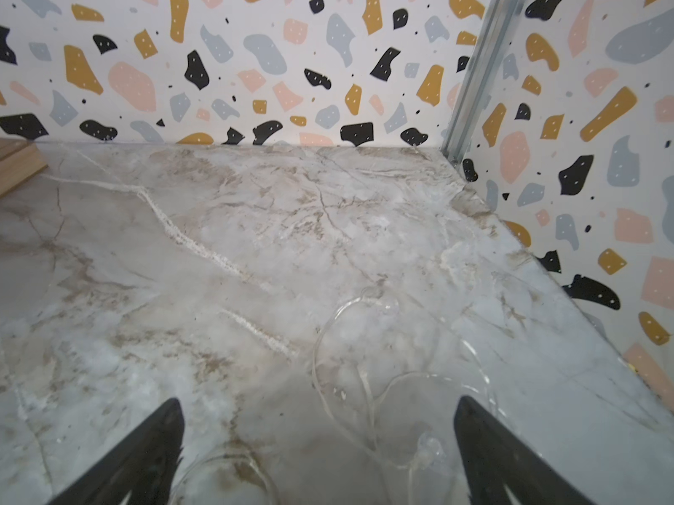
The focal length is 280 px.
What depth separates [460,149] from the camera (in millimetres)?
493

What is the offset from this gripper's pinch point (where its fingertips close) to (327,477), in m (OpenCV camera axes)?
(0.000, 0.061, 0.055)

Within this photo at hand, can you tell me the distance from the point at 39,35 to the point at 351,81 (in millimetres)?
403

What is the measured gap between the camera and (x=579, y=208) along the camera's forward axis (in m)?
0.322

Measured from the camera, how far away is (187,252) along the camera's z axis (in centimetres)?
25.0

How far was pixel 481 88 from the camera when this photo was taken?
1.435 ft

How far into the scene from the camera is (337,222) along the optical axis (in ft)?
1.003

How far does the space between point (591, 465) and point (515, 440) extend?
6.01 inches

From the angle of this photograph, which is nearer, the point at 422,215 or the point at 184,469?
the point at 184,469

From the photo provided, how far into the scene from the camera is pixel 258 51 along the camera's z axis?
1.248 ft

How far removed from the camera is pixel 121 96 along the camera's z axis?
0.383 metres

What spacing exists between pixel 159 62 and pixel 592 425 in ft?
1.824

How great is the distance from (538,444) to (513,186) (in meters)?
0.322

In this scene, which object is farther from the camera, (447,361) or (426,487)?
(447,361)

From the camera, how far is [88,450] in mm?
144

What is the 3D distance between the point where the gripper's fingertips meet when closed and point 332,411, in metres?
0.088

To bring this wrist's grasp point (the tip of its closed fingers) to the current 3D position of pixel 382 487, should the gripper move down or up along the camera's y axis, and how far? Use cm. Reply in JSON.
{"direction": "down", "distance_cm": 6.5}

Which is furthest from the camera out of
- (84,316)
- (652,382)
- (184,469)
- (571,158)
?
(571,158)

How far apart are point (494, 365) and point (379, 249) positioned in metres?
0.128

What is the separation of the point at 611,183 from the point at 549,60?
0.160 metres

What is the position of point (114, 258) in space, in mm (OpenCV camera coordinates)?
(-196, 5, 237)

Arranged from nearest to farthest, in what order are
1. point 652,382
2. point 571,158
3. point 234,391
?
point 234,391 < point 652,382 < point 571,158

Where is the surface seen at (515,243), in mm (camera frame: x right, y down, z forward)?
(188, -10, 312)

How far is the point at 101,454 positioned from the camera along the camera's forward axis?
143 millimetres

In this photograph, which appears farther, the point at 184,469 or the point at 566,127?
the point at 566,127

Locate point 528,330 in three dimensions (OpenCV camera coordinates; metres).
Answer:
(0.150, 0.057, 0.234)

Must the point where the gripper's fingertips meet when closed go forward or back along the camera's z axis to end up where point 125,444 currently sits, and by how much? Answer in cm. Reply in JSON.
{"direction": "back", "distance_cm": 2.6}
